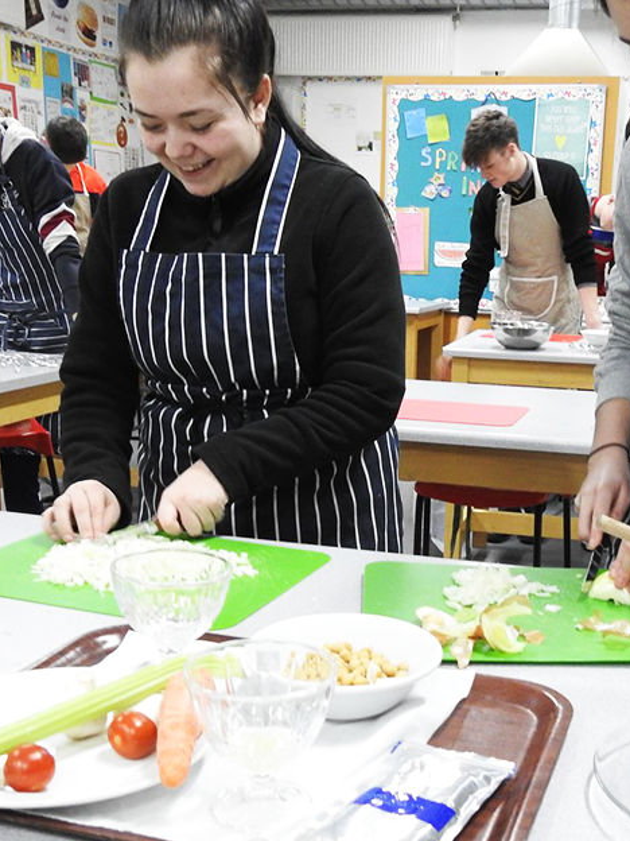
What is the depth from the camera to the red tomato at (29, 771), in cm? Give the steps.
Edge pixels: (3, 768), (55, 768)
True size across the view ≈ 3.9 cm
Apparent size = 55 - 3 = 52 px
Focal length ≈ 1000 px
Depth = focal length * true size / apparent size = 1000 * 3.9 / 52 = 75.0 cm
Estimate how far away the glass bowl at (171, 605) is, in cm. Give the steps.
Edge pixels: (110, 579), (231, 579)
True size across the view ≈ 11.7 cm
Apparent size = 231 - 110 = 121 px
Depth = focal length * true size / apparent size = 1000 * 11.7 / 121 = 96.7 cm
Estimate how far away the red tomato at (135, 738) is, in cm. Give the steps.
Edge pixels: (131, 709), (131, 760)
True size across the view ≈ 4.0 cm
Apparent size = 760 - 709 = 51 px
Depth = focal length * true size / apparent size = 1000 * 4.0 / 51 = 78.4 cm
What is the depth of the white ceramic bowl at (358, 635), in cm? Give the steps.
Edge pixels: (252, 637), (436, 639)
True size across the view ≈ 18.5 cm
Apparent size = sqrt((436 - 252)^2 + (639 - 637)^2) = 184 px
Depth = focal length * true size / apparent size = 1000 * 18.5 / 184 = 100.5 cm
